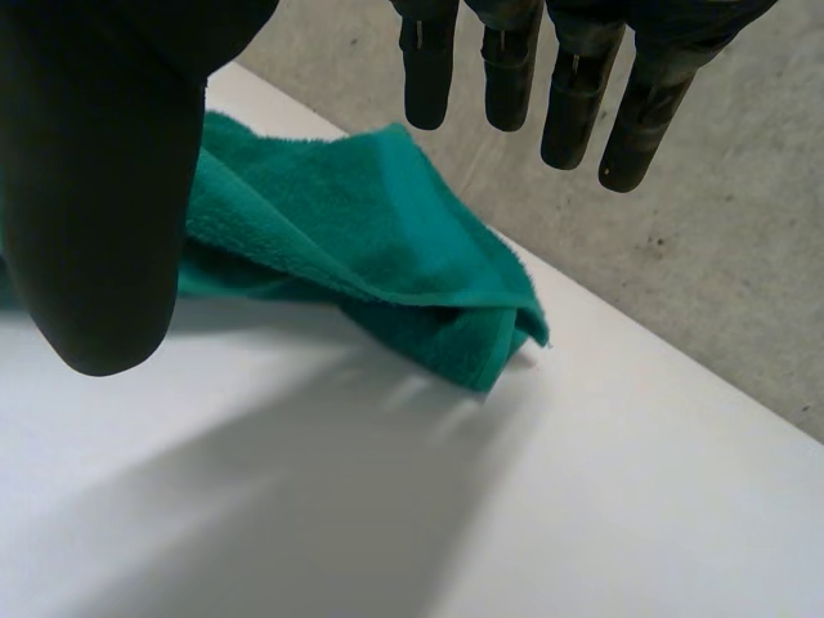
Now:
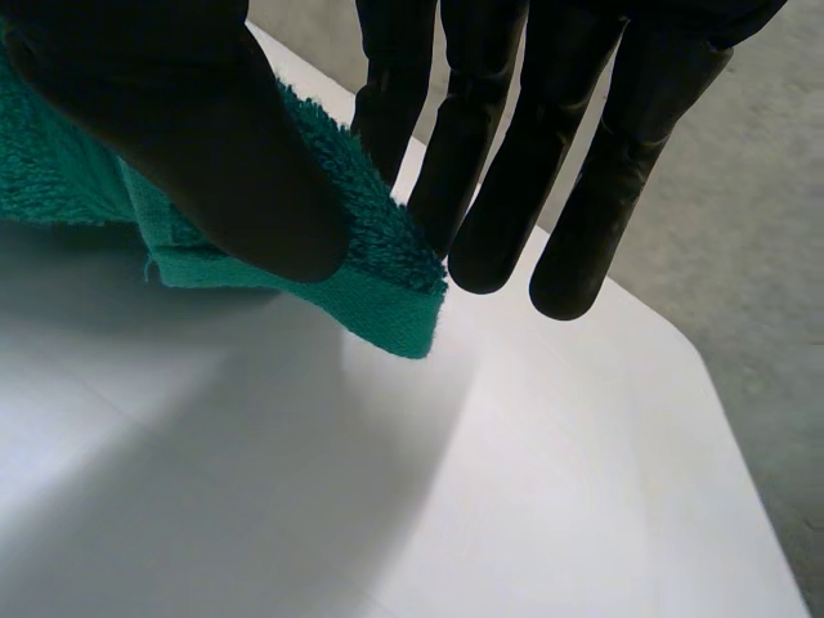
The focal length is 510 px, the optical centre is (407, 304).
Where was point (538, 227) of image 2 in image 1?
[805, 433]
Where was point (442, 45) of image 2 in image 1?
[657, 202]
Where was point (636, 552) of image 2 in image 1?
out of view
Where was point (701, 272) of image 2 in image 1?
out of view
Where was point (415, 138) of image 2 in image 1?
[617, 309]
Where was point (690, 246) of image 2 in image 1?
out of view
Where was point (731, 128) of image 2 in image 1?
out of view
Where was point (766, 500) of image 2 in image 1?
out of view
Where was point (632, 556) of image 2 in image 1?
out of view
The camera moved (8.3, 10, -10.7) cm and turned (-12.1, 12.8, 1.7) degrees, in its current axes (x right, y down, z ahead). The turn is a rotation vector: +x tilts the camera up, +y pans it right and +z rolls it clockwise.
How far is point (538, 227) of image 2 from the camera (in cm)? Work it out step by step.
Match in image 1: (805, 433)
Lens distortion: small
Without the rotation = (805, 433) rotated by (12.1, -12.8, -1.7) degrees = (641, 305)
Shift in x = 641 − 538 = 103 px
Pixels from centre = 641 − 407 = 234 px
Depth = (focal length × move right − pixels from centre × move ahead) ÷ shift = (510 × 8.3 − 234 × (-10.7)) ÷ 103 = (4233 − (-2503.8)) ÷ 103 = 6736.8 ÷ 103 = 65.4 cm
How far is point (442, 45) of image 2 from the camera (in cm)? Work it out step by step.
Match in image 1: (657, 202)
Lens distortion: small
Without the rotation = (657, 202) rotated by (12.1, -12.8, -1.7) degrees = (534, 90)
Shift in x = 534 − 442 = 92 px
Pixels from centre = 534 − 407 = 127 px
Depth = (focal length × move right − pixels from centre × move ahead) ÷ shift = (510 × 8.3 − 127 × (-10.7)) ÷ 92 = (4233 − (-1358.9)) ÷ 92 = 5591.9 ÷ 92 = 60.8 cm
